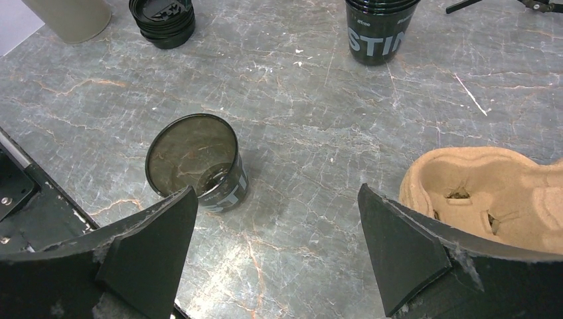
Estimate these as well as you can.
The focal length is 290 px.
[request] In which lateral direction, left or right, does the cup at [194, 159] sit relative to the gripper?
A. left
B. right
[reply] A
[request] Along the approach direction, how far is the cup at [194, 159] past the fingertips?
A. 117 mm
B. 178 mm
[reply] A
